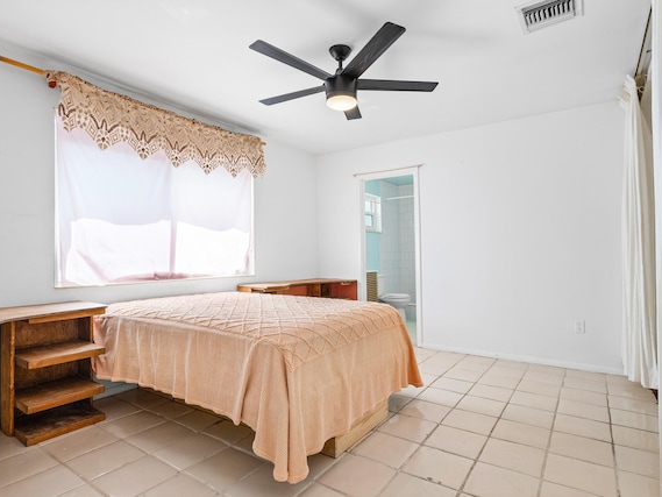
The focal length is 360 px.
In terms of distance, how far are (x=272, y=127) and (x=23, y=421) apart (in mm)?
3241

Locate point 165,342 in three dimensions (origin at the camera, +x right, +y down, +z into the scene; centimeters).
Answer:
(-101, 58, 224)

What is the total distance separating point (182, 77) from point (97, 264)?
162 cm

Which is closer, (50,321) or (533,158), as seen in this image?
(50,321)

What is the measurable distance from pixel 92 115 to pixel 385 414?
3.01 m

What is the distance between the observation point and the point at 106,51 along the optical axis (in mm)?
2524

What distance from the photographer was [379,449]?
2046 mm

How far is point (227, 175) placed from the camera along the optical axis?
394 centimetres

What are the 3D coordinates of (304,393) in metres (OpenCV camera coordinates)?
(-0.12, 0.69, 1.71)

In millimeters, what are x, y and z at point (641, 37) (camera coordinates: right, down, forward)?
(2010, -1362, 2265)

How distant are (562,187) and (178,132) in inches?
144

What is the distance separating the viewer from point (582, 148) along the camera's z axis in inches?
132

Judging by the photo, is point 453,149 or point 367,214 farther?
point 367,214

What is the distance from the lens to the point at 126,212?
3.09 m

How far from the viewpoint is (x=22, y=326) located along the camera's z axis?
250cm

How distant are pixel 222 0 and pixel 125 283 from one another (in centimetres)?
226

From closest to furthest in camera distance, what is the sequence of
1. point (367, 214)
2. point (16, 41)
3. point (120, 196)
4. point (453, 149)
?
point (16, 41)
point (120, 196)
point (453, 149)
point (367, 214)

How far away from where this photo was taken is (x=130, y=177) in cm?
313

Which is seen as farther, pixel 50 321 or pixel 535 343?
pixel 535 343

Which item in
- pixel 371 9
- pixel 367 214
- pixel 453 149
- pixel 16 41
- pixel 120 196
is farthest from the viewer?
pixel 367 214

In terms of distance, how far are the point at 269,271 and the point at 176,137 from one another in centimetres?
181

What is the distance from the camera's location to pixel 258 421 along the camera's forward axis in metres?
1.67

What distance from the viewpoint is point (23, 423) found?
234 cm
